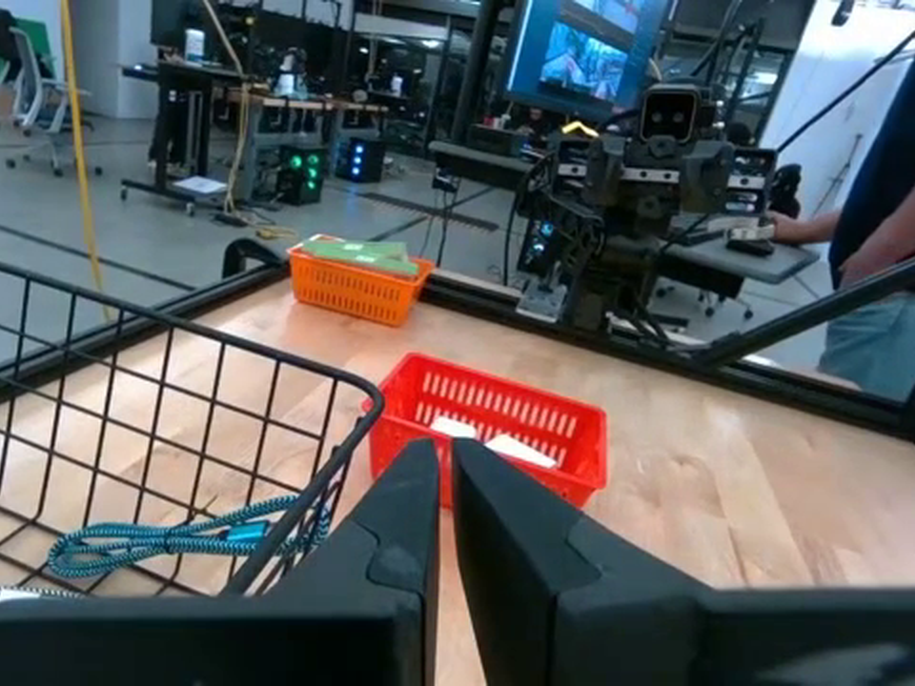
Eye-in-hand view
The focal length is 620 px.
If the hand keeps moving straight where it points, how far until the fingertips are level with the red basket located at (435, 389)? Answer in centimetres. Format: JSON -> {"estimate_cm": 34.2}
